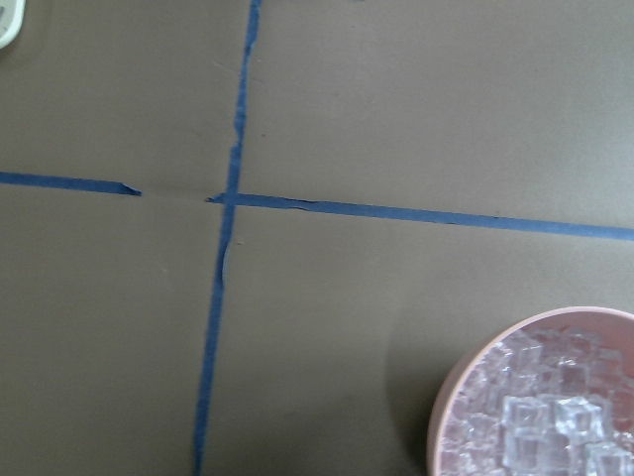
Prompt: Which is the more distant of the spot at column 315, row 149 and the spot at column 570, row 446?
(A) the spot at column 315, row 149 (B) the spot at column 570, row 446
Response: A

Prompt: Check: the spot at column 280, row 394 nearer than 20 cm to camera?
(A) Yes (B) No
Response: B

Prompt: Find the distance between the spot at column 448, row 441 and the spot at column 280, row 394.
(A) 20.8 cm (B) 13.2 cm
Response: B

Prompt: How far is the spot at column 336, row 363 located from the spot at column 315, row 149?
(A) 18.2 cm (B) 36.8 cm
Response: A

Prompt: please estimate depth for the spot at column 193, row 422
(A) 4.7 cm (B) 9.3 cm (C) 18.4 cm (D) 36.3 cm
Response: D

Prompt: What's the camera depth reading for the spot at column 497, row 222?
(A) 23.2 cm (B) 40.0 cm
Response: B

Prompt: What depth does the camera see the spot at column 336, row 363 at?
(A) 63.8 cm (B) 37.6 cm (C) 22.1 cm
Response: B

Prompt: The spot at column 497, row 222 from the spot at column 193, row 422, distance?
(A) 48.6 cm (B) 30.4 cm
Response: B

